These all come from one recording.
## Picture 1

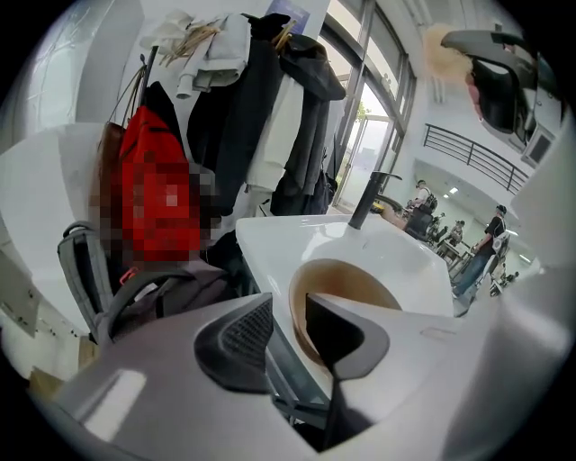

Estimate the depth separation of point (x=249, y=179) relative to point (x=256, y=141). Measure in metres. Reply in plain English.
Depth difference is 0.119 m.
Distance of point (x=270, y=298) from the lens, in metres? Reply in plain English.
It's about 0.095 m away.
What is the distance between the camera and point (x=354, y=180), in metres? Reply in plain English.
The depth is 3.054 m.
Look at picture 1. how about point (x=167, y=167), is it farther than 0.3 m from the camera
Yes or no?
Yes
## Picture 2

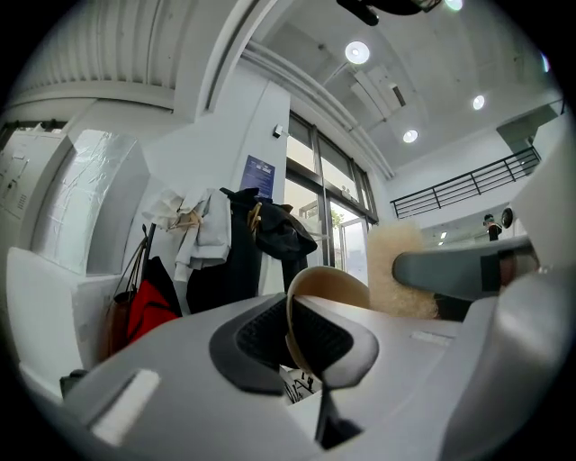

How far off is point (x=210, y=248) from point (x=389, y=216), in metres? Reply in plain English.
Estimated: 5.152 m.
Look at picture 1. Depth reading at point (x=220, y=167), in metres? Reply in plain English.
It's roughly 0.470 m from the lens.
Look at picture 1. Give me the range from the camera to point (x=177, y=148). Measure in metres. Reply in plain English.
It's roughly 0.384 m from the lens.
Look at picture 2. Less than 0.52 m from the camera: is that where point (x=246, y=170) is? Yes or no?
No
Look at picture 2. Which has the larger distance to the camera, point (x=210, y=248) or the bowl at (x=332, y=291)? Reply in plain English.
Point (x=210, y=248) is further away.
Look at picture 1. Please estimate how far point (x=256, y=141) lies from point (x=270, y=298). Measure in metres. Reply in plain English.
They're about 0.535 m apart.
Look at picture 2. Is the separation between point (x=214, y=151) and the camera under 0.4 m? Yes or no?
No
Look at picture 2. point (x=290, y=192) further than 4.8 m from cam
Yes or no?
No
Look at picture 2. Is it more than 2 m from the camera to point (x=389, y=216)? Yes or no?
Yes
